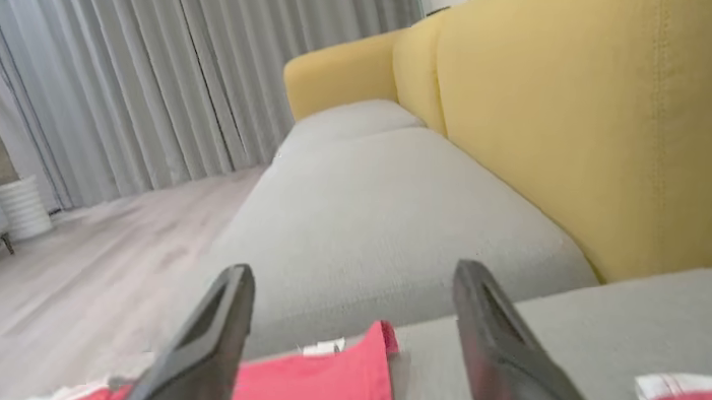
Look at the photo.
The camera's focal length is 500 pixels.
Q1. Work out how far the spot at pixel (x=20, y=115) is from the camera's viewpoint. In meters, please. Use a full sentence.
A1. The spot at pixel (x=20, y=115) sits 3.602 meters from the camera.

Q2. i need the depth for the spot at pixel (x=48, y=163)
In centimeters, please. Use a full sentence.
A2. The spot at pixel (x=48, y=163) appears at a camera distance of 368.2 centimeters.

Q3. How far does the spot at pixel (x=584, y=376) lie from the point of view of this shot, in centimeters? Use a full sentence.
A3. In camera coordinates, the spot at pixel (x=584, y=376) has a depth of 31.2 centimeters.

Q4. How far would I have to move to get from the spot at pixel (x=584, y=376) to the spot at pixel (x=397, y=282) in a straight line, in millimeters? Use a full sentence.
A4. Between the spot at pixel (x=584, y=376) and the spot at pixel (x=397, y=282), the distance is 293 millimeters.

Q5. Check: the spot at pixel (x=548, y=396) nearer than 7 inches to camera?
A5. Yes.

